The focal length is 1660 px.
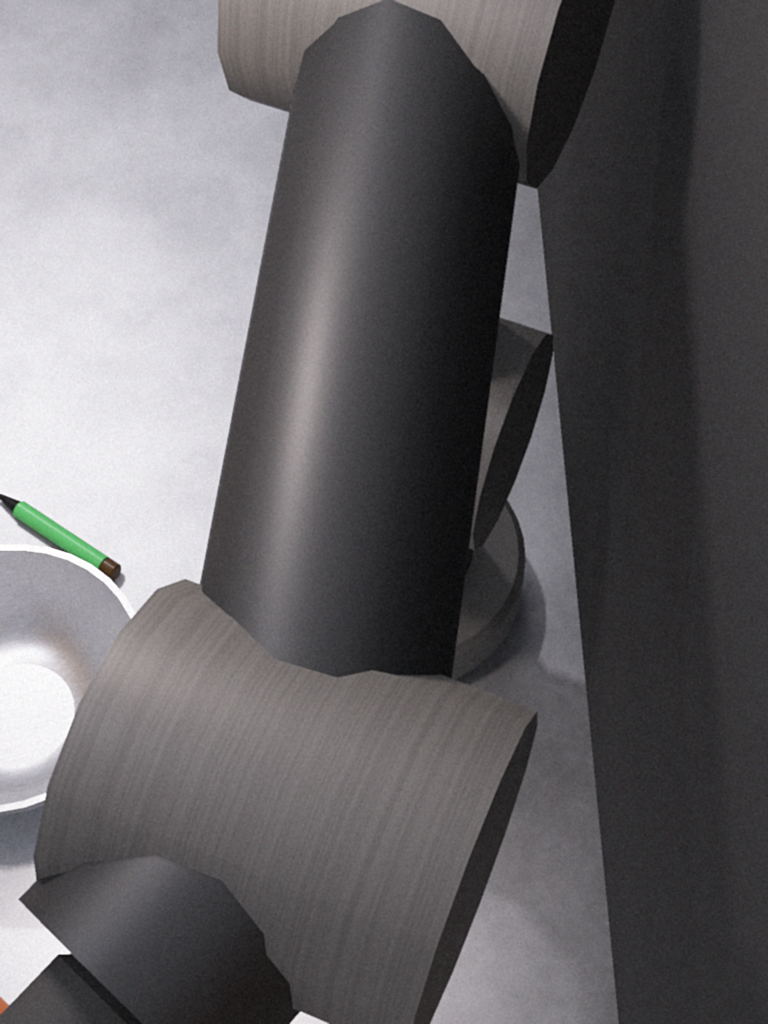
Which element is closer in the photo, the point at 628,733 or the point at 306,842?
the point at 306,842

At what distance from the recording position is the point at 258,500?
1.553 ft

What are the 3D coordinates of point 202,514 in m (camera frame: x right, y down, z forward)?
(-0.100, 0.001, 0.914)

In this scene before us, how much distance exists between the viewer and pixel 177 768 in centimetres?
43.1

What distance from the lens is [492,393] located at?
690mm

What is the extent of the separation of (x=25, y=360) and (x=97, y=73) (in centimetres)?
23.2

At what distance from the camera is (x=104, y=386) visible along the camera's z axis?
95.8cm

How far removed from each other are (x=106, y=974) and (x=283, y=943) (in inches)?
1.79

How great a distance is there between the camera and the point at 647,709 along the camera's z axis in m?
0.673

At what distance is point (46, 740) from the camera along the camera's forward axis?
84.1 centimetres

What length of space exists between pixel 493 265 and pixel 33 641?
43.7 centimetres

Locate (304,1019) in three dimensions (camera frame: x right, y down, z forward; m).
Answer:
(-0.037, 0.237, 0.774)

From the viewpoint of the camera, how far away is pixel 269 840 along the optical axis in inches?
16.73

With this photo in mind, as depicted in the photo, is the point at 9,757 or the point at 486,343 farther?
the point at 9,757

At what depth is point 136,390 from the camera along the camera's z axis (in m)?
0.957

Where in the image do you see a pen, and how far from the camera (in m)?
(62, 536), 0.895 m

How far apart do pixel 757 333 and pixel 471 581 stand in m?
0.395

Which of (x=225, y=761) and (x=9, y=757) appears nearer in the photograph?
(x=225, y=761)
